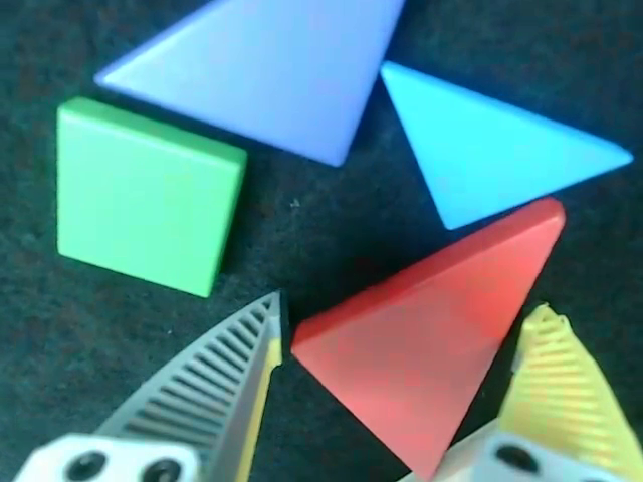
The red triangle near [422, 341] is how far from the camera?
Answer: 10.9 cm
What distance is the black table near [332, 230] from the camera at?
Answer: 10.7 cm
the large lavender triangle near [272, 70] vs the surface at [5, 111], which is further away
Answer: the surface at [5, 111]
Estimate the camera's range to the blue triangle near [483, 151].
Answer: 8.2 cm
